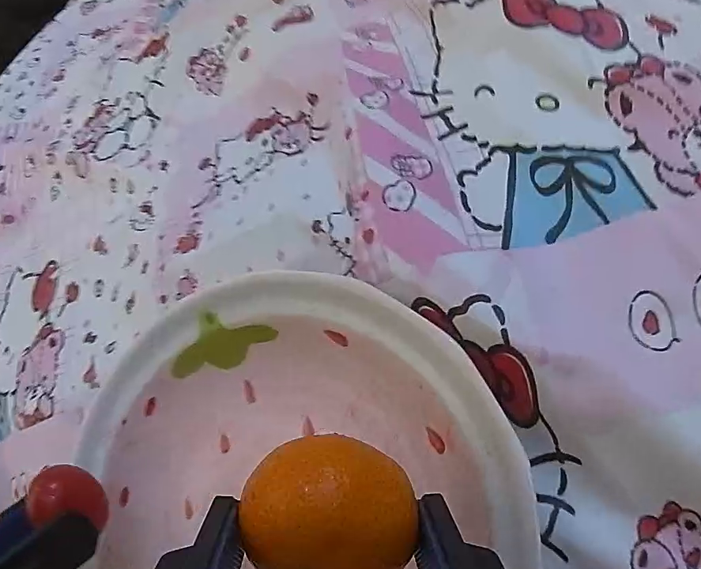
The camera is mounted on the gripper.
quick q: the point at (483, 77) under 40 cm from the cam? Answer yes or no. yes
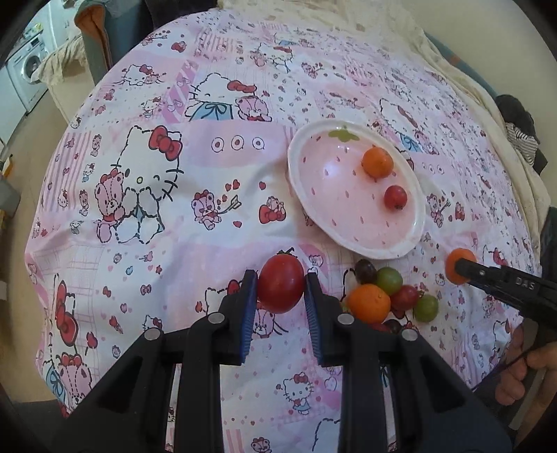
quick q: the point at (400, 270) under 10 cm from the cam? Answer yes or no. no
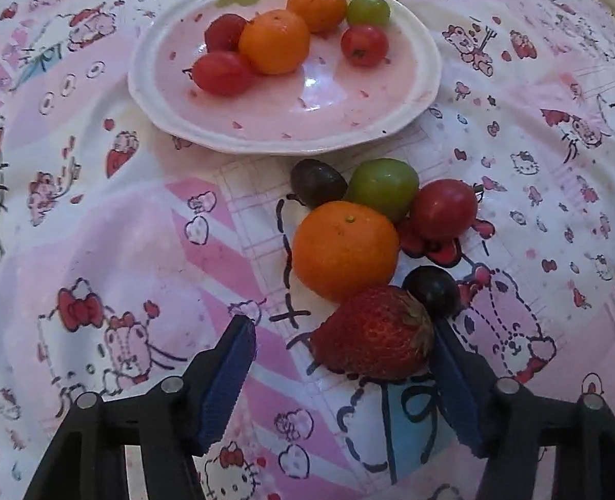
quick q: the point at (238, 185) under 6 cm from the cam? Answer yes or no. no
